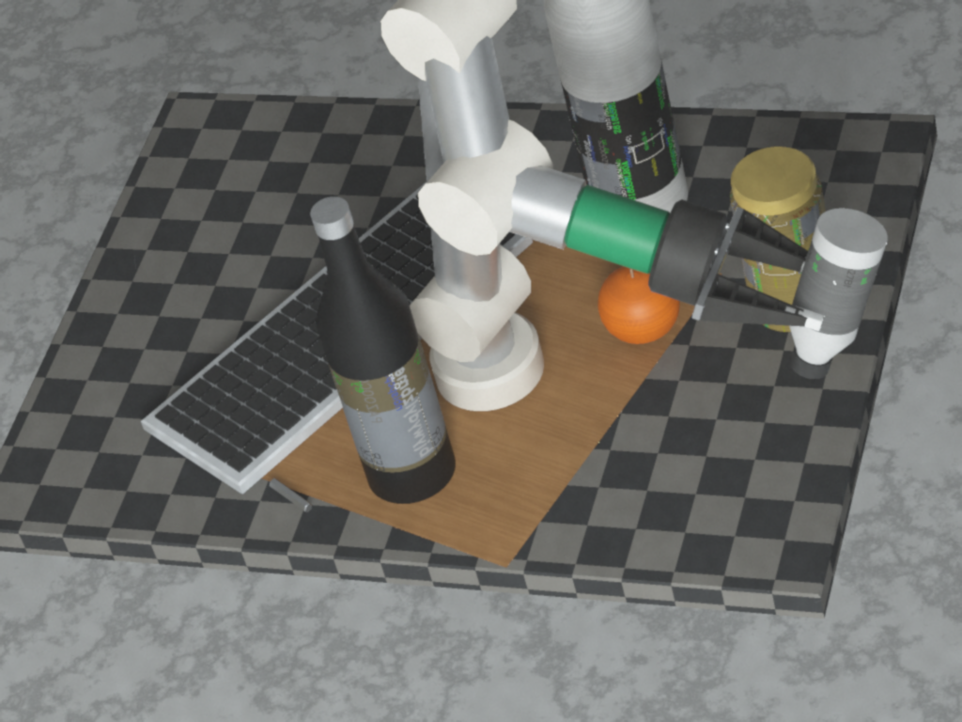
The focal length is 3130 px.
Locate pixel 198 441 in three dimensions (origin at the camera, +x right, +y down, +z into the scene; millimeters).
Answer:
(-240, 68, 2663)

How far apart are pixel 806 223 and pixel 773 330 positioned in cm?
12.9

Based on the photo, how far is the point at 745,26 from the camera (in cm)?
404.3

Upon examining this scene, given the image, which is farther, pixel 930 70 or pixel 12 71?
pixel 12 71

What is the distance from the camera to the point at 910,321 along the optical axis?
3.625 meters

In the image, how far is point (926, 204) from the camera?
375.2 cm

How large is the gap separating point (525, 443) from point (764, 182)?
29.4cm

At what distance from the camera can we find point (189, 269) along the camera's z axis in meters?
2.838

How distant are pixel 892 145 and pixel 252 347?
23.37 inches

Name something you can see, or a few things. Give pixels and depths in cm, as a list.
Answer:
- bottle [835,286]: 228.0 cm

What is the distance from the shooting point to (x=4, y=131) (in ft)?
13.749

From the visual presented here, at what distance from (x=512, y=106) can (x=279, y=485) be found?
1.601 feet

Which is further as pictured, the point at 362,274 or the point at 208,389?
the point at 208,389

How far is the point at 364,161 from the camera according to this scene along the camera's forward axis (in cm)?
289.4

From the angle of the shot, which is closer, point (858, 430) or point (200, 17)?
point (858, 430)

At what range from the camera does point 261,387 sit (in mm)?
2693

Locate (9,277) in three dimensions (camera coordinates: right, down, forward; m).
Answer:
(-0.600, -0.106, 3.984)

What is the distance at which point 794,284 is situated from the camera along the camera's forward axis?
2.588m
